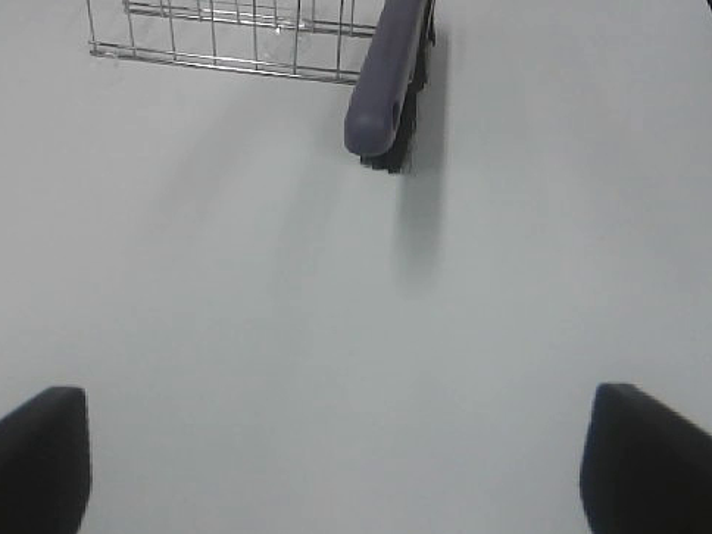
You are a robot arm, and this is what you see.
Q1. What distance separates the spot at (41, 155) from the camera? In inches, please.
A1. Roughly 21.9 in.

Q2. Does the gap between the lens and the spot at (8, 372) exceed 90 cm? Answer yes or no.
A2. No

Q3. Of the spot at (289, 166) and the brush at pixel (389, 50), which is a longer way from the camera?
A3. The spot at (289, 166) is further.

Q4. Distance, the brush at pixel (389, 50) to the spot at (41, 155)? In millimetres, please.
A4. roughly 285 mm

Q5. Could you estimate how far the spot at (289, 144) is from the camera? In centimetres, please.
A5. That's 58.8 cm.

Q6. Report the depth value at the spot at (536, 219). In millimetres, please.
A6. About 542 mm.

